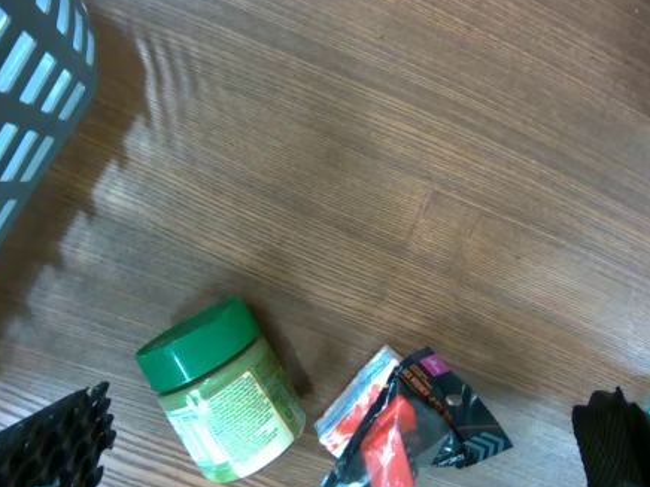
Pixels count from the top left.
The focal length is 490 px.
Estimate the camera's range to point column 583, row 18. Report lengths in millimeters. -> 330 mm
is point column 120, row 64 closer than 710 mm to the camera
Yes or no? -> yes
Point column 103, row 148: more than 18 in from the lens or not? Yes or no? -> no
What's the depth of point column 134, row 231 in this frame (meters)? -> 0.300 m
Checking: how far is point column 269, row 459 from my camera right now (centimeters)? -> 25.3 cm
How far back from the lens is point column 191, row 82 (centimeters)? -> 30.0 cm
